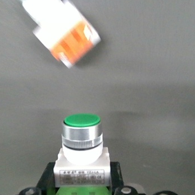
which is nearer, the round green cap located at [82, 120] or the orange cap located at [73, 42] The round green cap is nearer.
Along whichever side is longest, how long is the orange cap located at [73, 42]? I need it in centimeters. close to 3.4 cm
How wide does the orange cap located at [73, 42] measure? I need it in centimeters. I'd estimate 2.0 cm.
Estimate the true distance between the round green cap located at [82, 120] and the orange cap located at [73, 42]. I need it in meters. 0.063 m
